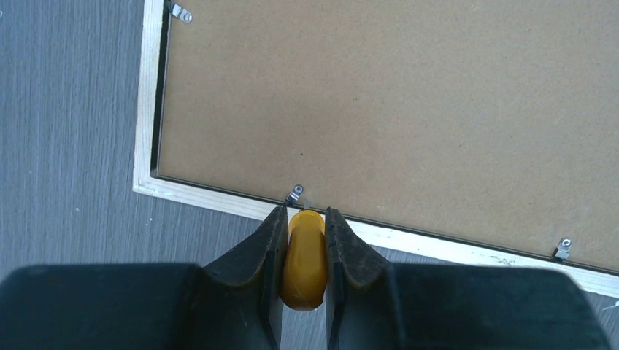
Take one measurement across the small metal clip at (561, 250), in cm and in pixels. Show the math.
Real span ≈ 1.7 cm
Opposite edges: (559, 259), (566, 237)
Span in pixels = sqrt((566 - 559)^2 + (259 - 237)^2) = 23 px
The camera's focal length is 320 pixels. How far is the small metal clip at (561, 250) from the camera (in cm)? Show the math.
Depth = focal length * real span / span in pixels = 320 * 1.7 / 23 = 23.7 cm
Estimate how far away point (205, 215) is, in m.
0.265
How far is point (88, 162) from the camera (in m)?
0.272
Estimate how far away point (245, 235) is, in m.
0.263
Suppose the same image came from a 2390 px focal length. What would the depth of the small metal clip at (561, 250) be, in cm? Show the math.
Depth = focal length * real span / span in pixels = 2390 * 1.7 / 23 = 176.7 cm
